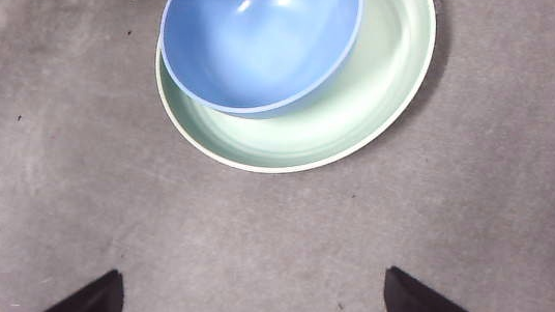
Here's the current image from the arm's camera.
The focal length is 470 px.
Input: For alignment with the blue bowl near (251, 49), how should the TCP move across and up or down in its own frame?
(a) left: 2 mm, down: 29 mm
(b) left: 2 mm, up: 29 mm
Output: (b)
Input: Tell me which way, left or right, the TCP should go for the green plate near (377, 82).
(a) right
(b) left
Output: (a)
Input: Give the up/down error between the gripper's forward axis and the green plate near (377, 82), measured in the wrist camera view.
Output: up: 11 mm
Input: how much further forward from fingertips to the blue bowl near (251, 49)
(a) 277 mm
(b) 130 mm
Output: (a)
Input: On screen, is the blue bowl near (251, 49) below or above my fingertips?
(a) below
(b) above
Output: (b)
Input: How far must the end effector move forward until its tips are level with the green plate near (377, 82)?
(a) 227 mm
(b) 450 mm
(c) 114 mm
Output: (a)
